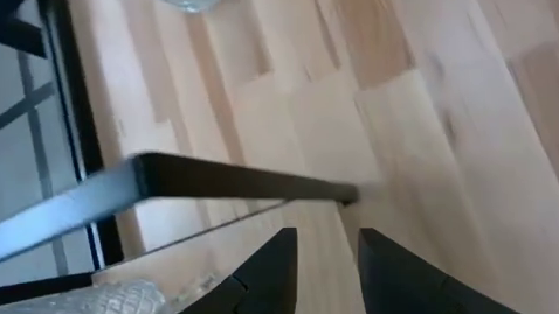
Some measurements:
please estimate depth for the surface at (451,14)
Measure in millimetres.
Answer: 228
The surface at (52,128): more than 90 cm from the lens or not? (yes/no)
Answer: yes
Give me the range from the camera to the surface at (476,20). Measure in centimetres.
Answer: 22.1
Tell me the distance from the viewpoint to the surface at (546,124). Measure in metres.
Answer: 0.200
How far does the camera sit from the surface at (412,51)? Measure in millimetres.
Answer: 237
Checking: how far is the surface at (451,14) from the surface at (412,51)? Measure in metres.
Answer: 0.031
